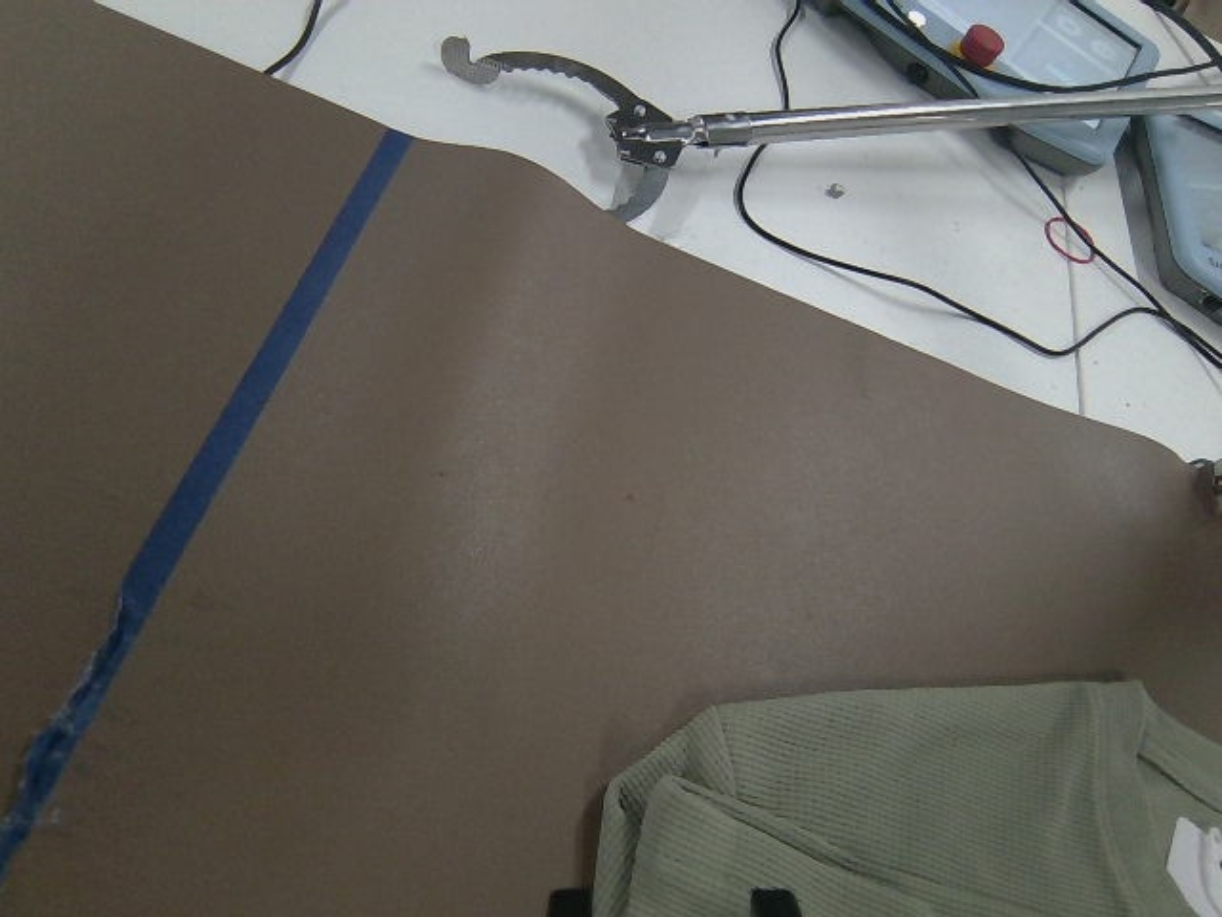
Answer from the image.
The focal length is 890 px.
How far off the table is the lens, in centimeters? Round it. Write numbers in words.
Twenty-four centimetres.
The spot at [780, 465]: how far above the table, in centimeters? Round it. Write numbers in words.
Zero centimetres.
